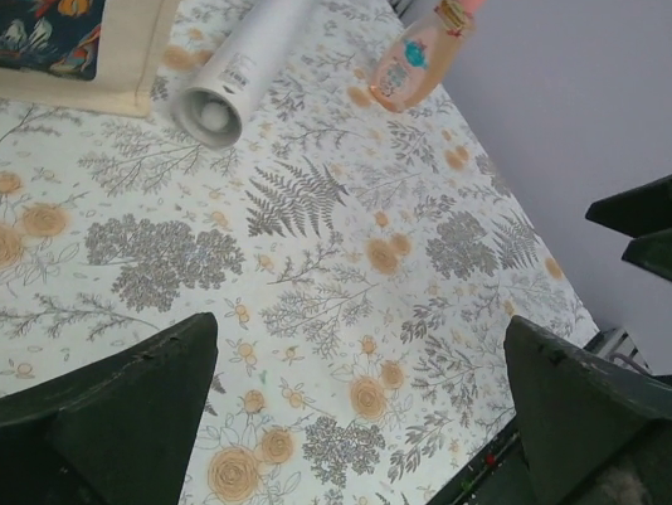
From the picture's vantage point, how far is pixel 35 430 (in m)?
0.071

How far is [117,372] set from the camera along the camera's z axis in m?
0.099

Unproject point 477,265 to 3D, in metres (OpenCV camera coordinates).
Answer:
(0.195, 0.017, 0.666)

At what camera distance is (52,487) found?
0.245ft

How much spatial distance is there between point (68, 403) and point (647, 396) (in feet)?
0.327

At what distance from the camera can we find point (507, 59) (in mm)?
839

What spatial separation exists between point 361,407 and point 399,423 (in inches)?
1.77

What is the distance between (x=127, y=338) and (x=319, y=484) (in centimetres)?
18.9

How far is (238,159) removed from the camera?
52.1 centimetres

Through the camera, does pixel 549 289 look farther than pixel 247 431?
Yes

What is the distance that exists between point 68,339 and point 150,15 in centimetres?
25.7

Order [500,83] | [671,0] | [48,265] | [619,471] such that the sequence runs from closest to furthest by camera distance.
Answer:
[619,471] → [48,265] → [671,0] → [500,83]

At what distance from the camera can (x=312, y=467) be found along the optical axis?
399mm

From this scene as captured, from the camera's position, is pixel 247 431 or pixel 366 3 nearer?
pixel 247 431

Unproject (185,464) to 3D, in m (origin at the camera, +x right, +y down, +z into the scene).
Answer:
(-0.039, 0.055, 0.127)

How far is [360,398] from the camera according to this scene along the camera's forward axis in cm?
45.7

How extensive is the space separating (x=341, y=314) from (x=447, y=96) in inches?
21.45

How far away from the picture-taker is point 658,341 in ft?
2.542

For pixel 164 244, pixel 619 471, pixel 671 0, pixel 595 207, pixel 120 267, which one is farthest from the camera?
pixel 671 0

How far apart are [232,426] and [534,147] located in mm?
700

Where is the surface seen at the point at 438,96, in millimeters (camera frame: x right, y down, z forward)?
(178, -271, 847)

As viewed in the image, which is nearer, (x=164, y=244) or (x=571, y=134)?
(x=164, y=244)

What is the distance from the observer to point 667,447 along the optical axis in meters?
0.066
